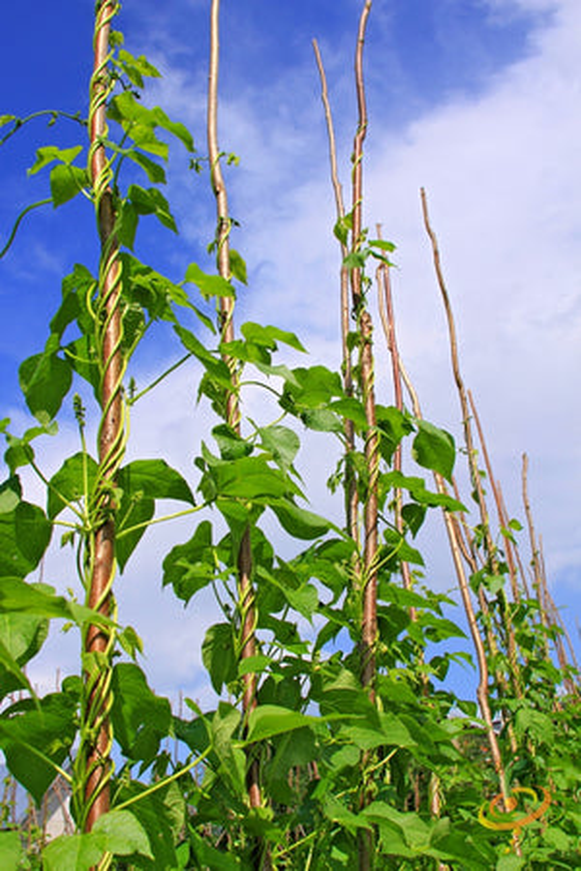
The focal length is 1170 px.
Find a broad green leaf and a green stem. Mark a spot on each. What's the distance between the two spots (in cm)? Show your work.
Broad green leaf: at (138, 713), depth ≈ 111.1 cm
Green stem: at (163, 782), depth ≈ 107.3 cm
Gap across the image ≈ 6.2 cm
Depth gap = 111.1 - 107.3 = 3.8 cm
Straight-line distance = √(gap across the image² + depth gap²) = √(6.2² + 3.8²) = 7.3 cm
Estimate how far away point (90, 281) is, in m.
1.23
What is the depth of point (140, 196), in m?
1.24
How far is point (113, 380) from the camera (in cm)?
117.8
